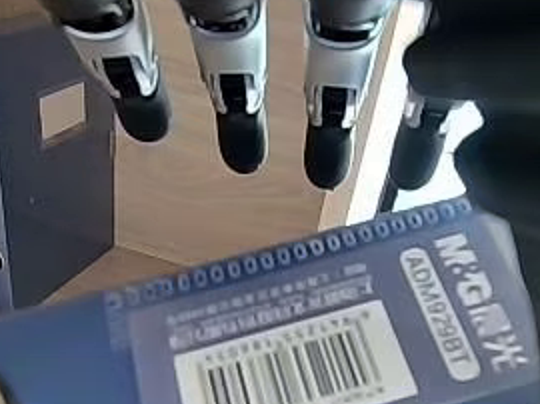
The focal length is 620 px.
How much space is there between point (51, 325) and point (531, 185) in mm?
130

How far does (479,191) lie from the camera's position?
7.1 centimetres

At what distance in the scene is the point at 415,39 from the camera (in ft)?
0.233

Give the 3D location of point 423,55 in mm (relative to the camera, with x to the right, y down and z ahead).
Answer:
(16, -15, 69)

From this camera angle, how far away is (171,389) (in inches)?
5.65

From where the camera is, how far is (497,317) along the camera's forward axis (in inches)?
5.82

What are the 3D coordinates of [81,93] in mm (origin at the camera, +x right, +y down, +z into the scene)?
(-205, -112, 723)

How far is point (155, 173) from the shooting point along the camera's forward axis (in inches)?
32.81

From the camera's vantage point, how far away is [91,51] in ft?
0.509

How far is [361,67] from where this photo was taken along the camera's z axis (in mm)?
160

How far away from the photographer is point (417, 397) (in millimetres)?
136

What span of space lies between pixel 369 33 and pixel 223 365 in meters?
0.083

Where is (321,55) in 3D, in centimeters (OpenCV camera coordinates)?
(1.2, -3.3, 15.8)

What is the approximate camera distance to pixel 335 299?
0.156m
